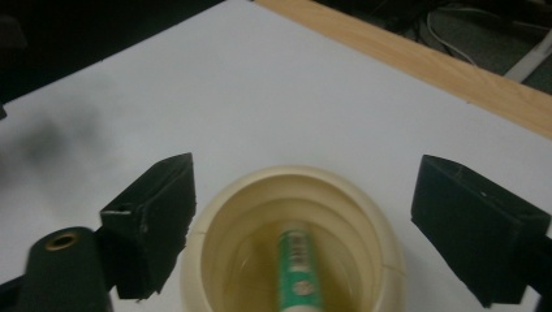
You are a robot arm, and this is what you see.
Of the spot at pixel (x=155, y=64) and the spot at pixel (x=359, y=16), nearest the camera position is the spot at pixel (x=155, y=64).
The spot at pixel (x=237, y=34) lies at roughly 413 millimetres from the camera.
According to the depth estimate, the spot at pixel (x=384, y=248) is 121 millimetres from the camera.
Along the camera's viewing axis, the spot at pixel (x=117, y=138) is 306 millimetres out.
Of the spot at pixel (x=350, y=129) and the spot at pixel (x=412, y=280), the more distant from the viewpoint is the spot at pixel (x=350, y=129).
